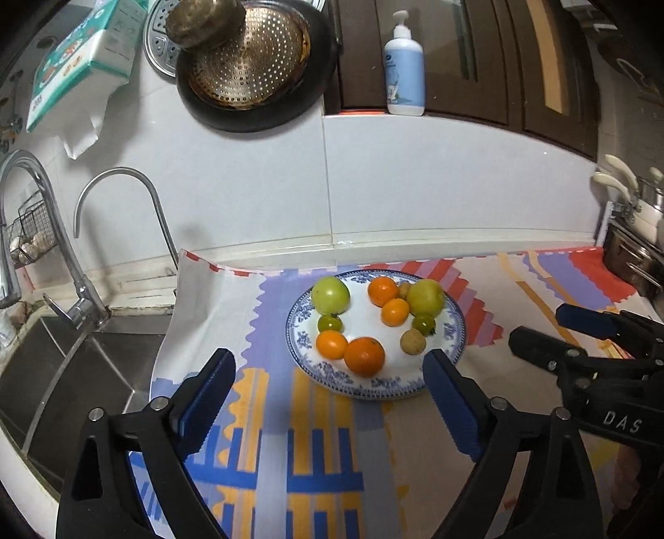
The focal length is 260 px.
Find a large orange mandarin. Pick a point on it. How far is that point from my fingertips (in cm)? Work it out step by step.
Where the fingertips would meet: at (328, 348), depth ≈ 13.1 cm
Large orange mandarin: at (365, 354), depth ≈ 23.2 cm
Forward = object depth - fingertip depth = 23.2 - 13.1 = 10.1 cm
Right of the fingertips ≈ 3.4 cm
Down from the fingertips ≈ 3.4 cm
Straight-line distance = √(forward² + right² + down²) = √(10.1² + 3.4² + 3.4²) = 11.2 cm
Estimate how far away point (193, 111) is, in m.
0.261
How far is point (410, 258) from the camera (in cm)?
40.8
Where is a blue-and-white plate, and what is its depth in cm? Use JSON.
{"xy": [399, 379], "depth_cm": 23.0}
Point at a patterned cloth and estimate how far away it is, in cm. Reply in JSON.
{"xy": [294, 459], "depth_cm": 17.6}
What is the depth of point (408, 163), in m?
0.338
